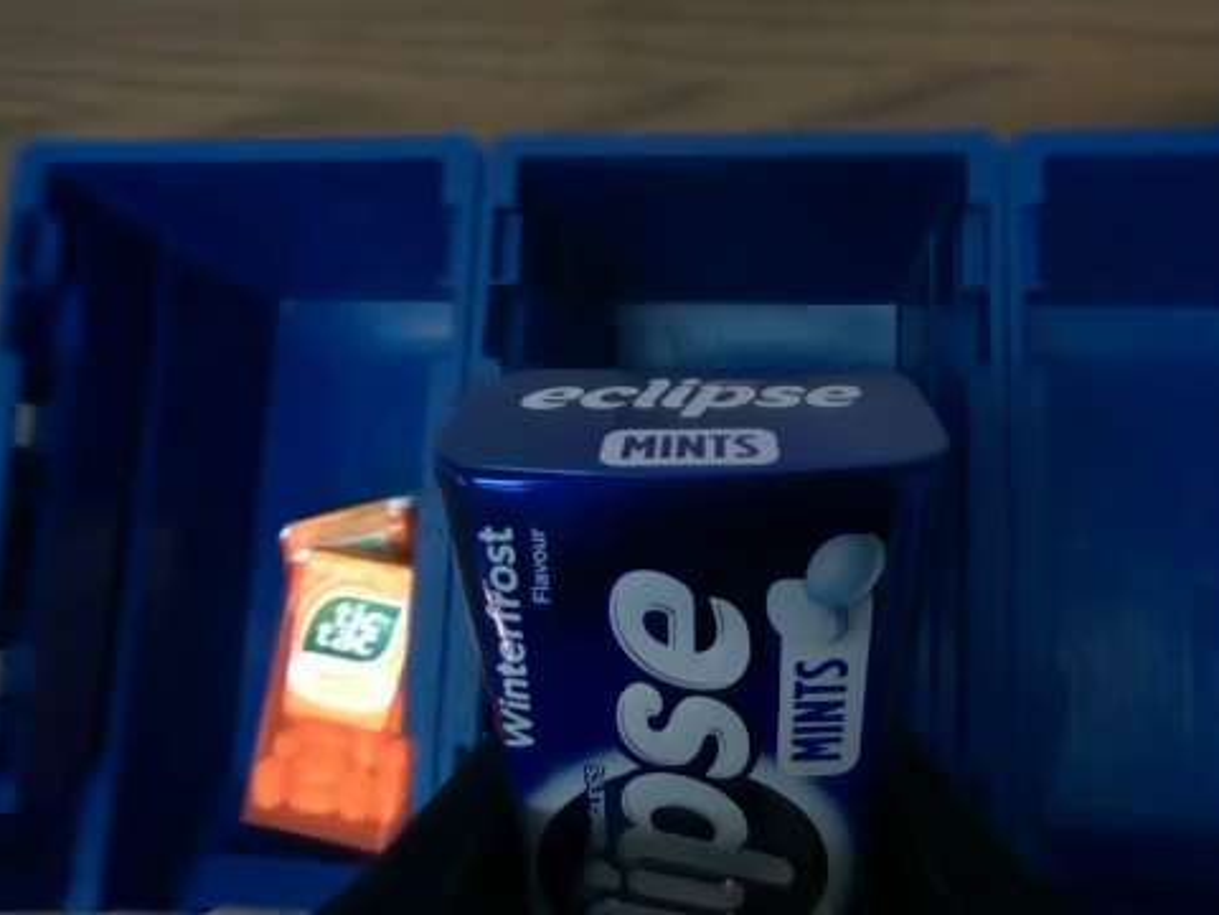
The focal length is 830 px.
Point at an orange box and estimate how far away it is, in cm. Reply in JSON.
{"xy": [349, 674], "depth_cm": 18.2}
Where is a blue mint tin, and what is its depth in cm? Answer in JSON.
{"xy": [704, 634], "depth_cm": 6.2}
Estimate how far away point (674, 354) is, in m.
0.232
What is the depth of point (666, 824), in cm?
6.8
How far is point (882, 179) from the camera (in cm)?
16.6
